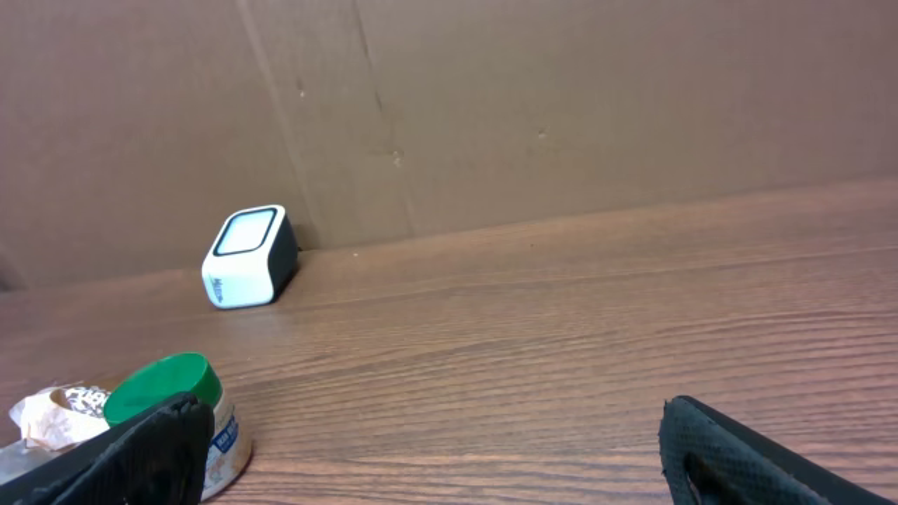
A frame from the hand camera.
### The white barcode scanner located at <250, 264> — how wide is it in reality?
That'd be about 11.7 centimeters.

